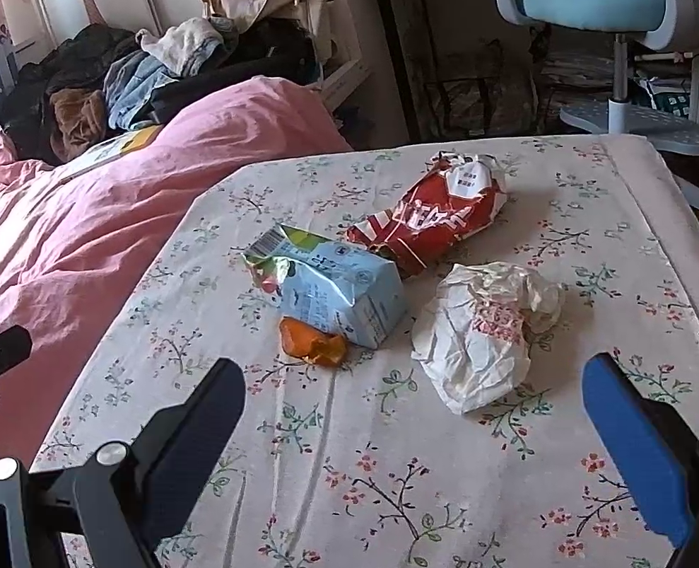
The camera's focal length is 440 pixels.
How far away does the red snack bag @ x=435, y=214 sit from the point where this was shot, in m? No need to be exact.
About 0.33 m.
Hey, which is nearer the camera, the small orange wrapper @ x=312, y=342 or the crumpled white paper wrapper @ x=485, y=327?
Closer: the crumpled white paper wrapper
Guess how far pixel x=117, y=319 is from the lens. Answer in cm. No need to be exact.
It's about 38 cm away.
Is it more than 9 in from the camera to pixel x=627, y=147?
Yes
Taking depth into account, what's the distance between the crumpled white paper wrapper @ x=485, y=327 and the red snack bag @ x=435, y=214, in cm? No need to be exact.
approx 13 cm
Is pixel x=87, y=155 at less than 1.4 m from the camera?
Yes
